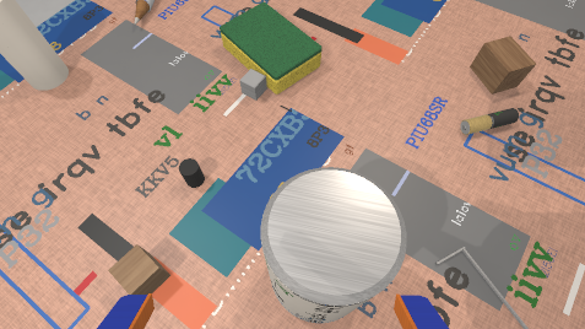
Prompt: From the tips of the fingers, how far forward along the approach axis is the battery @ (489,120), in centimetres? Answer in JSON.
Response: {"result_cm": 24}

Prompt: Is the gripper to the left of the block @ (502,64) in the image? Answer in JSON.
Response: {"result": true}

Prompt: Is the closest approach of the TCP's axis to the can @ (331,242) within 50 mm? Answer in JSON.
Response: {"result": true}

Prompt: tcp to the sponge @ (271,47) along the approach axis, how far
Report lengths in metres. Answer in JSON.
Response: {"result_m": 0.30}

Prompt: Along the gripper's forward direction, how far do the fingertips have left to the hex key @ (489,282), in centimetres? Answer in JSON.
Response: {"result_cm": 14}

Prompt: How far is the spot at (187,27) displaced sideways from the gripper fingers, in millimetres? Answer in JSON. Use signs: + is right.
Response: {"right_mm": -109}

